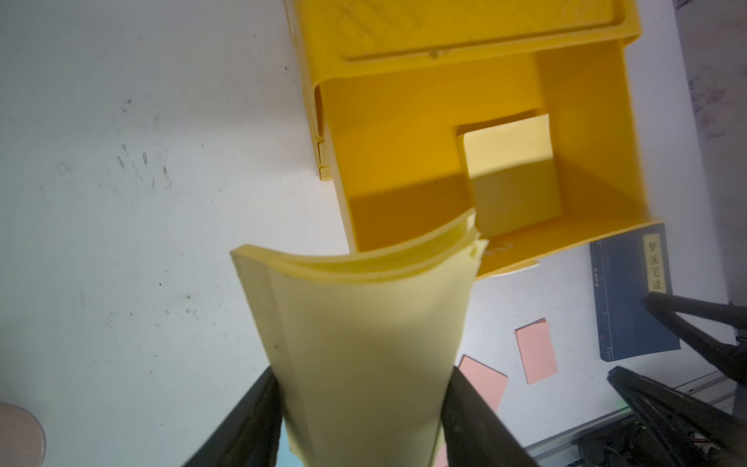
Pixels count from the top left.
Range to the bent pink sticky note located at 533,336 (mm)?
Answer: 383mm
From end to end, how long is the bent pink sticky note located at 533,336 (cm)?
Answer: 7.9cm
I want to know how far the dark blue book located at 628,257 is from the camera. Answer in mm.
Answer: 403mm
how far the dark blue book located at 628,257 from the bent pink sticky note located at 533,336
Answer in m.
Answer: 0.194m
